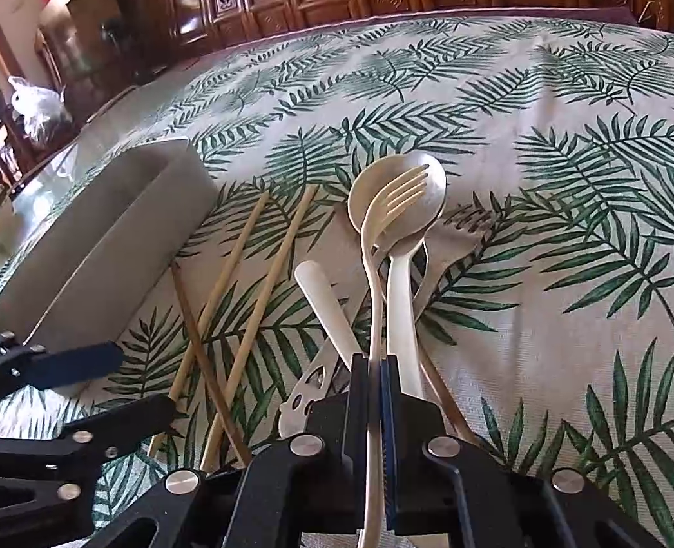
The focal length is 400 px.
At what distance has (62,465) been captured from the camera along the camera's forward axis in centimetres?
10.0

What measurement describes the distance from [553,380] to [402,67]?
37.7cm

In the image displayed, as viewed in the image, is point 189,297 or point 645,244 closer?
point 645,244

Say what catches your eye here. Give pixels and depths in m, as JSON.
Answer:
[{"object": "white spoon handle", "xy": [328, 306], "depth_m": 0.182}, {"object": "pale chopsticks", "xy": [260, 300], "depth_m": 0.218}, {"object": "tray", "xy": [118, 242], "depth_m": 0.231}, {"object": "metal spoon", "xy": [433, 189], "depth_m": 0.202}, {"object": "white fork", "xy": [376, 287], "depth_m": 0.186}]

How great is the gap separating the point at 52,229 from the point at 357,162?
26.8cm

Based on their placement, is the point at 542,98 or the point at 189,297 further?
the point at 542,98

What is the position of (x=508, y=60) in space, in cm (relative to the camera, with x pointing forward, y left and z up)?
(34.8, -17.7, 22.7)

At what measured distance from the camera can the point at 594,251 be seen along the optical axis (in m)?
0.170

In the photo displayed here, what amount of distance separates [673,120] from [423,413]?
0.317 metres

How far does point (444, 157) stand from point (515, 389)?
0.560 feet

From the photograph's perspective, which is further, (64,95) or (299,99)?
(64,95)

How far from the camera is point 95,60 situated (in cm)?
147.0

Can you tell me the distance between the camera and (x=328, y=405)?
0.100m

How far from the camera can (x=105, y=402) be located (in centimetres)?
20.3

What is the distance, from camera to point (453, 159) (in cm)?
25.2

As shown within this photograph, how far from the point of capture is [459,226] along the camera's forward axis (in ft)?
0.656

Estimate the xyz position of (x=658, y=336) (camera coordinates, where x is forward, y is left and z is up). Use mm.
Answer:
(130, -139, -28)

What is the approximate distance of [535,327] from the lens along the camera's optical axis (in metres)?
0.156
